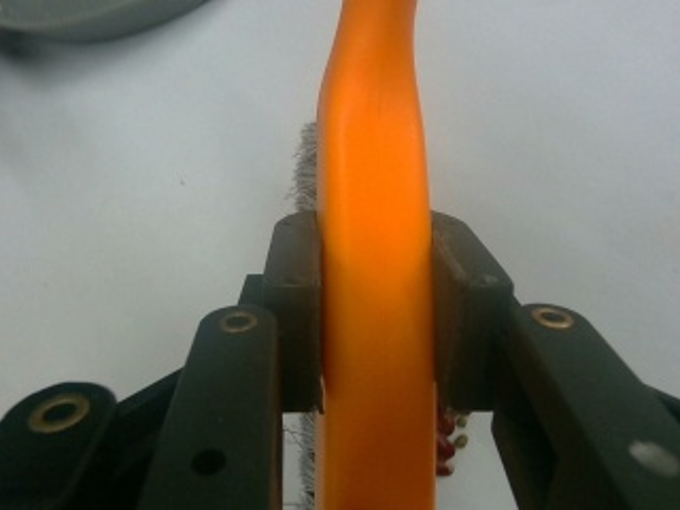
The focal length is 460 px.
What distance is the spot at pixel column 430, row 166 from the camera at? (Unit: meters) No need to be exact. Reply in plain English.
Around 0.23 m.
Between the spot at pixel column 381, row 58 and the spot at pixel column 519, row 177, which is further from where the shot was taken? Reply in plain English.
The spot at pixel column 519, row 177 is further.
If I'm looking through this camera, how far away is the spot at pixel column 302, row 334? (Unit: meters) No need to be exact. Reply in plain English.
It's roughly 0.08 m from the lens.
